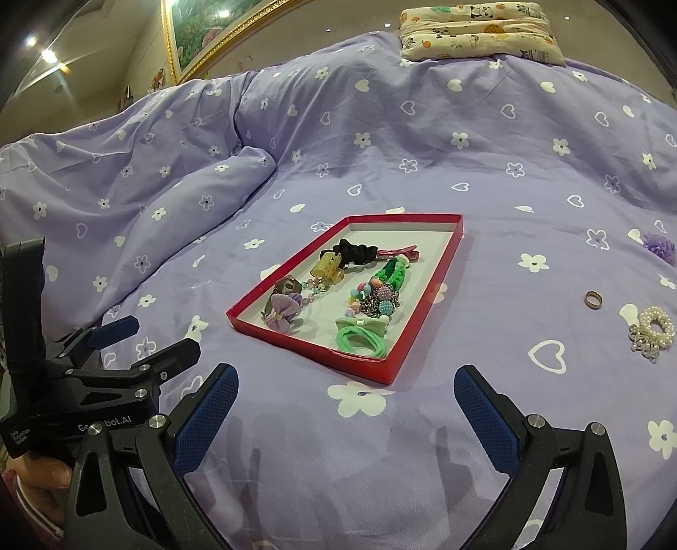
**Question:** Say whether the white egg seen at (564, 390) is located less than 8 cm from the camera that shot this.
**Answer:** This photo doesn't show any white egg.

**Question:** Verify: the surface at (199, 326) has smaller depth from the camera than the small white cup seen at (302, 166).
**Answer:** The camera can't see the small white cup from here.

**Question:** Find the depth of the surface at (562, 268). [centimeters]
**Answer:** 22.9 cm

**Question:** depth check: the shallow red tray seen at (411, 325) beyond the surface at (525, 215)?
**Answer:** Nope

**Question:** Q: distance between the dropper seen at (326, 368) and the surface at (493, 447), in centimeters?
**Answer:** This photo doesn't show any dropper.

